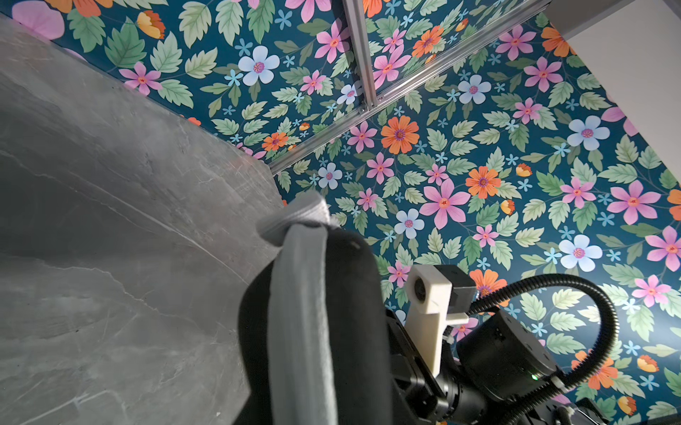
Not the pixel distance, the real one: how far is point (469, 19) from point (106, 343)?
Answer: They're about 0.949 meters apart.
What distance separates point (600, 112) from the camera?
Answer: 0.645 meters or so.
Between point (153, 124) and point (154, 371), how far is it?
Answer: Around 0.357 meters.
What's the z-distance of point (106, 343) from the camera?
Answer: Estimated at 0.227 meters.
point (535, 389) or point (469, 19) nearer to camera
Answer: That's point (535, 389).
depth from camera for point (49, 349)
Answer: The depth is 0.192 meters.
Which one is more in the foreground, point (153, 124) or point (154, 371)?
Answer: Point (154, 371) is nearer.
